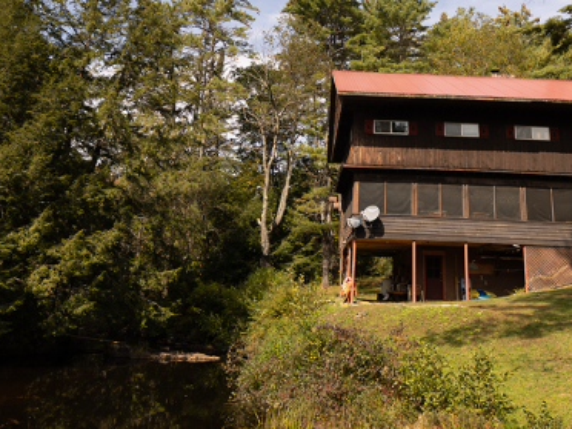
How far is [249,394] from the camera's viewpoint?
10679mm

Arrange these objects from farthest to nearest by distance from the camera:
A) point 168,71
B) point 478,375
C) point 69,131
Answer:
point 168,71 → point 69,131 → point 478,375

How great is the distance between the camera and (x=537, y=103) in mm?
19963

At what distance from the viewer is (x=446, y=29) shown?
40.3 m

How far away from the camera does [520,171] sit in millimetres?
20607

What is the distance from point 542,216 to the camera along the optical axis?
20462 mm

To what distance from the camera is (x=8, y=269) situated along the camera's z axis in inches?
648

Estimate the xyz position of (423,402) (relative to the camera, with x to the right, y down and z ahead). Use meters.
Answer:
(2.24, 3.04, 8.21)

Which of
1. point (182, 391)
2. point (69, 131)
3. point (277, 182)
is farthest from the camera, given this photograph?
point (277, 182)

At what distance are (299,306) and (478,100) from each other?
1089 cm

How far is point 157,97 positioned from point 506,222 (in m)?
16.2

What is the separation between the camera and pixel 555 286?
1962 centimetres

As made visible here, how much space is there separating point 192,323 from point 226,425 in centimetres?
1303

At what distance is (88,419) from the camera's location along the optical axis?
10.6 m

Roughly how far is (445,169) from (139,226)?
12539 mm

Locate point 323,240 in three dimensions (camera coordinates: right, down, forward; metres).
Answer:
(2.49, 1.70, 33.20)

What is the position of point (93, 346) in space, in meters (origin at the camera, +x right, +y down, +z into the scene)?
(-7.80, 5.34, 20.59)

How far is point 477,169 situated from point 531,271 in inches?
178

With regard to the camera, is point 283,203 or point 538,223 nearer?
point 538,223

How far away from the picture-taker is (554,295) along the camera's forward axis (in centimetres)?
1635

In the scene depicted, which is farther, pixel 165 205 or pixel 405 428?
pixel 165 205

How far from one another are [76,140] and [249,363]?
47.5 ft

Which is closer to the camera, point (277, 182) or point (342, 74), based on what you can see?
point (342, 74)
